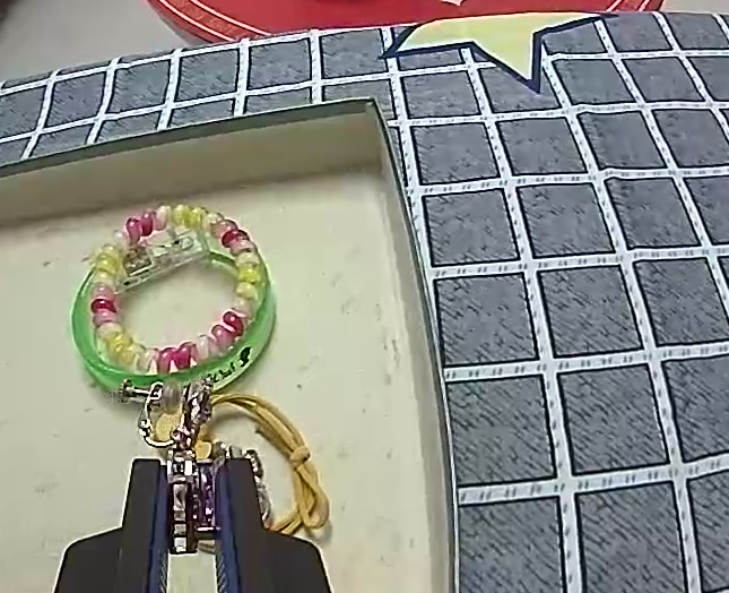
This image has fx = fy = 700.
**Question:** How far into the scene is pixel (174, 220), counting from the camera? Answer in centimeters.
**Answer:** 24.9 cm.

**Question:** Order pixel (692, 419) and pixel (2, 187) by distance to the camera: which is closest?
**Answer:** Pixel (692, 419).

**Question:** Given 30 cm, is pixel (433, 422) nearer the camera than that? (Y/N)
**Answer:** Y.

